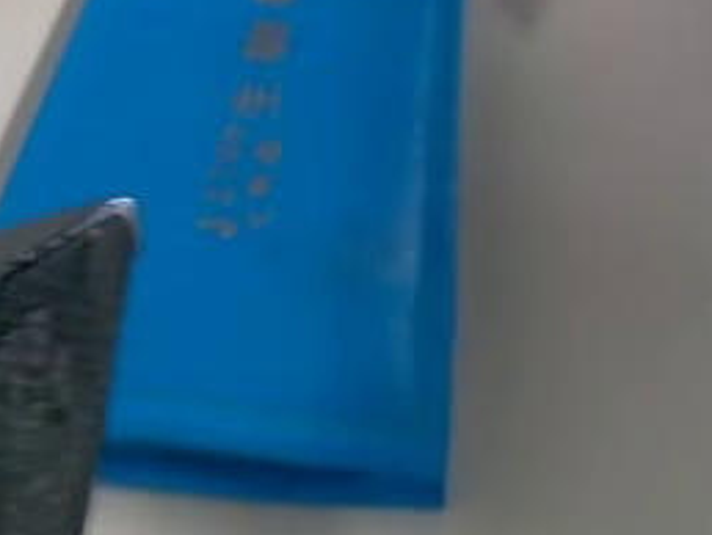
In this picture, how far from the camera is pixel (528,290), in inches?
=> 8in
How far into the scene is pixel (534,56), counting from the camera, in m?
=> 0.25m
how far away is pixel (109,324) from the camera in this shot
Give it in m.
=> 0.09m
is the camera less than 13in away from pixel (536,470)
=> Yep
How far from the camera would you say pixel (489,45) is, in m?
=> 0.25m
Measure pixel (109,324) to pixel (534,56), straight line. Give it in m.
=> 0.18m
